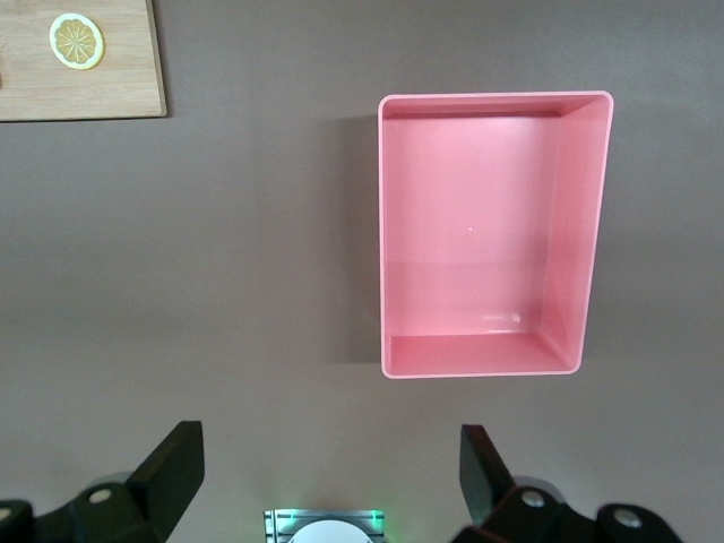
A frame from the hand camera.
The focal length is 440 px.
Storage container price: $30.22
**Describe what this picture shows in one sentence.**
A pink rectangular bin sits on a plain grey surface, with part of a light wooden board bearing a citrus slice at the top left and black gripper fingers at the bottom edge.

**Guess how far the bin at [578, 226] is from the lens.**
about 510 millimeters

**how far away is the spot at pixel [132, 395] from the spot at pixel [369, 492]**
about 396 millimeters

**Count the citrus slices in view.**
One slice

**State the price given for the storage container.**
$30.22

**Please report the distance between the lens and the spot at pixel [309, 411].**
about 657 millimeters

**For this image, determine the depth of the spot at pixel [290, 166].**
about 556 millimeters

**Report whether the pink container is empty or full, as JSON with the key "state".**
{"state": "empty"}

